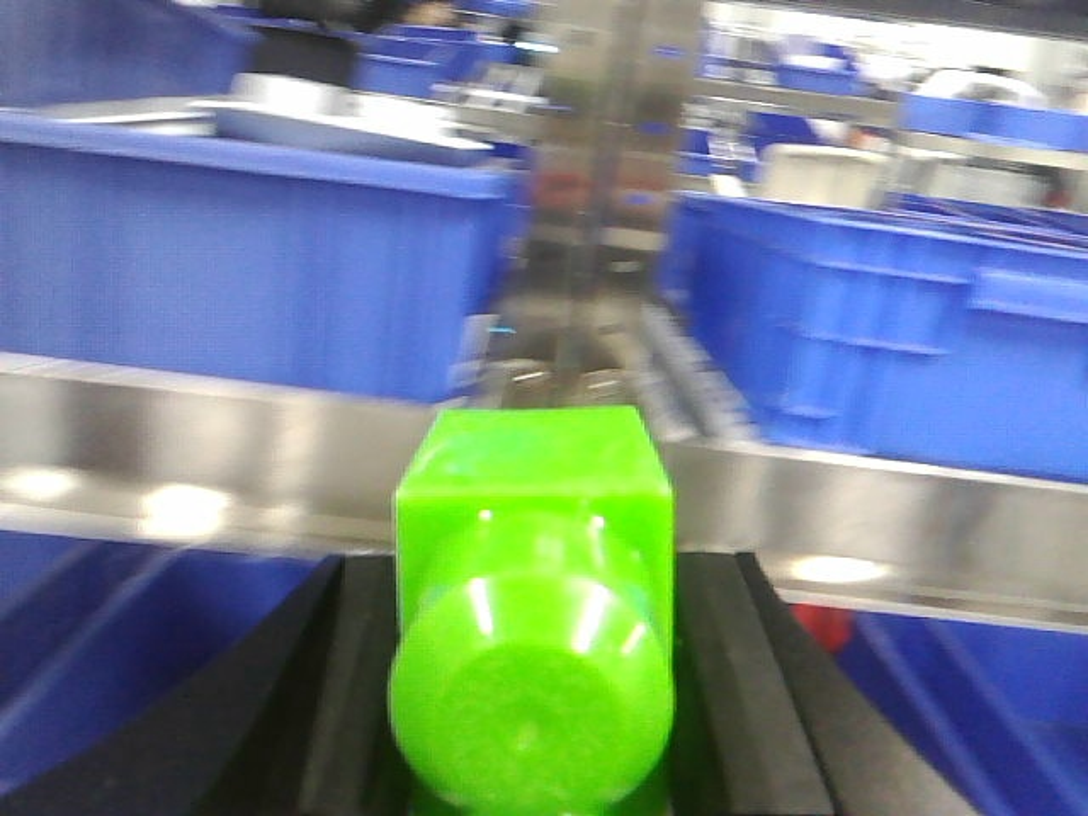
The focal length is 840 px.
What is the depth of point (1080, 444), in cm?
56.0
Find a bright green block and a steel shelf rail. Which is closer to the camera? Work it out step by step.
Bright green block: pixel (532, 655), depth ≈ 8.2 cm
Steel shelf rail: pixel (170, 461), depth ≈ 52.7 cm
Depths: 8.2 < 52.7
Closer: bright green block
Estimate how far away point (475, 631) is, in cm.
8.3
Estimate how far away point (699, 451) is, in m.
0.531
